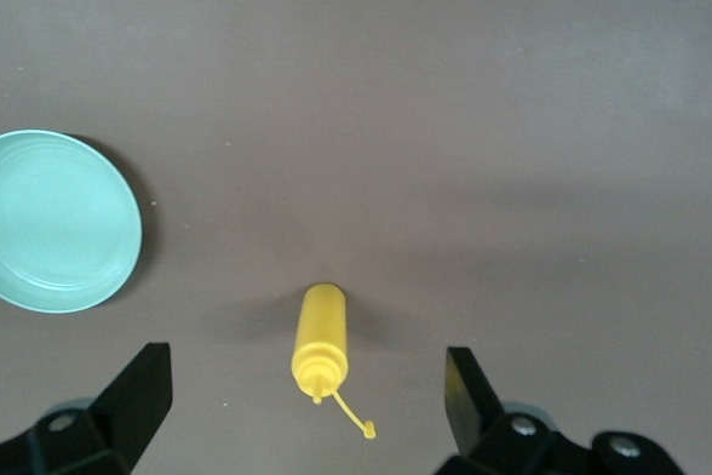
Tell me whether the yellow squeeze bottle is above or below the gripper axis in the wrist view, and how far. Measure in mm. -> Down 111mm
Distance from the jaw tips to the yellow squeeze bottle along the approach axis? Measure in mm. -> 211mm
